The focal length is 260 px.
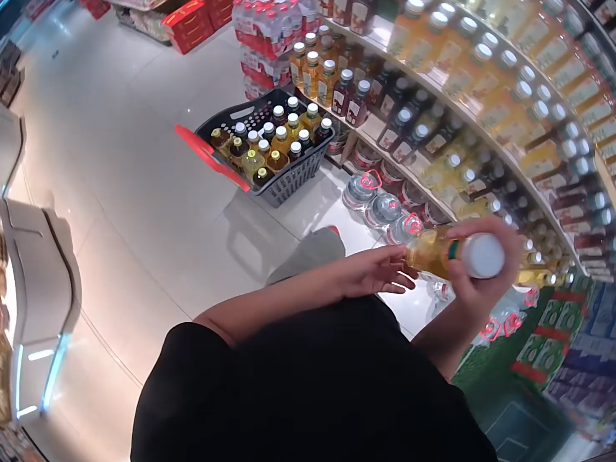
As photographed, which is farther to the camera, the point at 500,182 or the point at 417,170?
the point at 417,170

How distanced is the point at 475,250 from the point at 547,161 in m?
0.574

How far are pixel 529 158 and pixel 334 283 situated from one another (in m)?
0.663

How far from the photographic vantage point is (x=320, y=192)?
149.1cm

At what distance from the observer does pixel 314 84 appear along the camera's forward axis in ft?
2.996

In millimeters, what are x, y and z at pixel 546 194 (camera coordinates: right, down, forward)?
(729, -112, 532)

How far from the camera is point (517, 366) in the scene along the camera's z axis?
1.361 meters

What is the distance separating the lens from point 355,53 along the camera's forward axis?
2.638 ft

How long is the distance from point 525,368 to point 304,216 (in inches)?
84.45

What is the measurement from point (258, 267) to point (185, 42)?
6.180ft

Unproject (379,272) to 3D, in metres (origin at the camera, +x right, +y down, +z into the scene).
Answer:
(0.107, 0.063, 0.377)

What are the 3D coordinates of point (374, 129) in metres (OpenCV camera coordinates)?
(0.274, -0.420, 0.994)

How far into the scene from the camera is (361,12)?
492 mm

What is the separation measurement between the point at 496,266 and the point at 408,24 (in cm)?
62.5

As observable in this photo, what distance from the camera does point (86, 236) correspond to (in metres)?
1.259

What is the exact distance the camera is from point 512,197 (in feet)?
2.397

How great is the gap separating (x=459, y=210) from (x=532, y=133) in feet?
1.688

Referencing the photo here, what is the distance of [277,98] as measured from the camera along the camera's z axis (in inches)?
42.61

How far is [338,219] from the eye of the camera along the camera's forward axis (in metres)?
1.479
